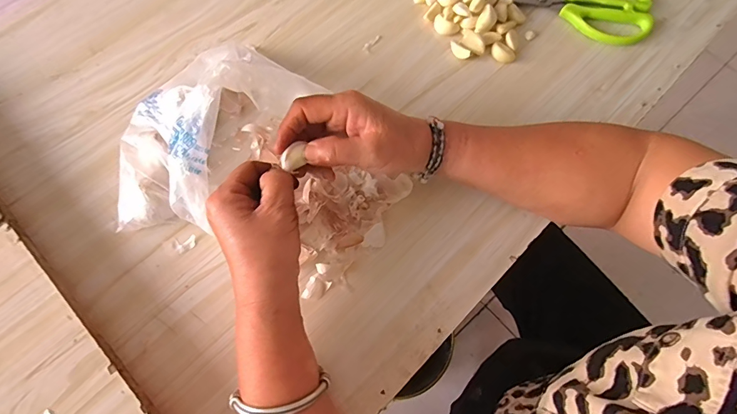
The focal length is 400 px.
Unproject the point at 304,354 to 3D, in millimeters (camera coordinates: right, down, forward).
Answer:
(-46, 108, 292)

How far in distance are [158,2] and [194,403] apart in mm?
444

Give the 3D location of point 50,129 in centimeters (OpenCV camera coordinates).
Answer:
(-33.2, -8.1, 41.8)

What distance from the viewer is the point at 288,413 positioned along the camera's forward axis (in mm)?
273

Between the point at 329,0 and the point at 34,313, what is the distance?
431mm

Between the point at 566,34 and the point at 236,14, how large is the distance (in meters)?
0.390

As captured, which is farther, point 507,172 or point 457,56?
point 457,56

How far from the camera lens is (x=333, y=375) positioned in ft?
1.126

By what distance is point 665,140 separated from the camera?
1.119ft

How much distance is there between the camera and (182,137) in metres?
0.318

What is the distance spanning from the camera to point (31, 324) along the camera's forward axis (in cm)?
32.0

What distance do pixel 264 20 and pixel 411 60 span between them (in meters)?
0.180

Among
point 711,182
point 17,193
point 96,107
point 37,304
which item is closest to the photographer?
point 711,182

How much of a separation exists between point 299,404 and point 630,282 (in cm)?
52.1

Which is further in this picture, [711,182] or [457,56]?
[457,56]

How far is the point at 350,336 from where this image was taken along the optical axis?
1.167 ft

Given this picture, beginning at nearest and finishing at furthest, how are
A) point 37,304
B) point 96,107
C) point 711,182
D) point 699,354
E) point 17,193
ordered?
point 699,354 < point 711,182 < point 37,304 < point 17,193 < point 96,107

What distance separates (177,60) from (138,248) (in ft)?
0.711

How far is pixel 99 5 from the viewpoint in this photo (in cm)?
47.0

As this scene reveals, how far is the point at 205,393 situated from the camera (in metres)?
0.341

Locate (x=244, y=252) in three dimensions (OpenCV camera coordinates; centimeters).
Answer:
(-8.7, 3.2, 28.1)

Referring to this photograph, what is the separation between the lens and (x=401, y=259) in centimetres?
37.5

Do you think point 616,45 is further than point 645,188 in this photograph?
Yes
